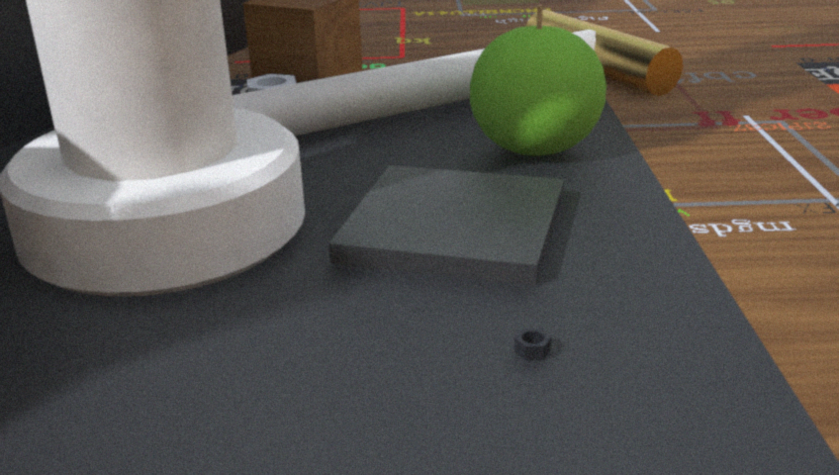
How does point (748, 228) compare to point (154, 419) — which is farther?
point (748, 228)

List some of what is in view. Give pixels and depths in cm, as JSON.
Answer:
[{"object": "block", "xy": [304, 38], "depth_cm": 48.9}]

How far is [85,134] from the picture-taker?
300mm

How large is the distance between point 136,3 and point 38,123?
0.670 ft

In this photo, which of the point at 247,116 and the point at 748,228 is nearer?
the point at 748,228

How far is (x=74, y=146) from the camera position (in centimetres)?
30.5

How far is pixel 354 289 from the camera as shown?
304mm

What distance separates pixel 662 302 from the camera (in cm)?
29.1

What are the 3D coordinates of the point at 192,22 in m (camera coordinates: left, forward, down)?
(0.076, 0.294, -0.072)

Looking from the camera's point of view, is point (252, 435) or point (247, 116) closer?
point (252, 435)

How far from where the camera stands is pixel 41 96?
45.2 centimetres

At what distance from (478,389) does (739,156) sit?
214 millimetres

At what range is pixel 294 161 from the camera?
1.077 feet

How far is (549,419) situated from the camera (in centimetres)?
23.9

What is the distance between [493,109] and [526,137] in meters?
0.019

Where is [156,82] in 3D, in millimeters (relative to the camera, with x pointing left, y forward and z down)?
(87, 293, -51)

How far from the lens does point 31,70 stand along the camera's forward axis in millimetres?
444

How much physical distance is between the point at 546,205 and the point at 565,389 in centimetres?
10.7
